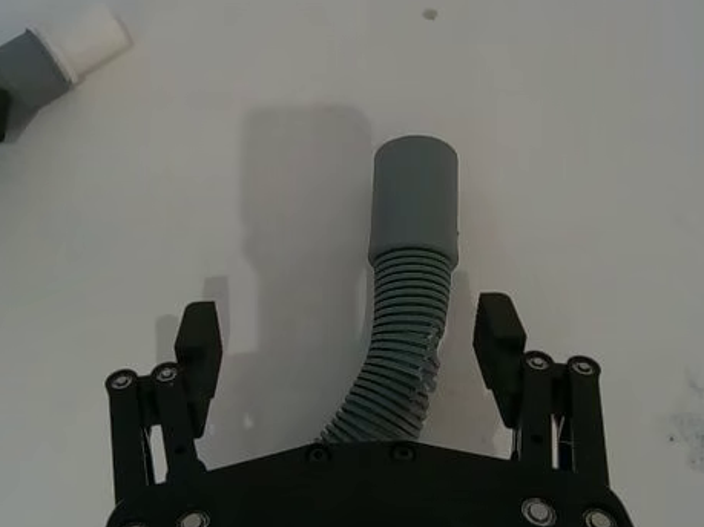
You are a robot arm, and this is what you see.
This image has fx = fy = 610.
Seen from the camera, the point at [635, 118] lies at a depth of 202 millimetres.
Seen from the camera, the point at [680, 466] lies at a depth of 171 millimetres.
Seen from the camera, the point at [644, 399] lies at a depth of 178 millimetres.
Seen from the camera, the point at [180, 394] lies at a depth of 145 millimetres.
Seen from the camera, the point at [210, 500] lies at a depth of 108 millimetres.
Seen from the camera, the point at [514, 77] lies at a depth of 209 millimetres.
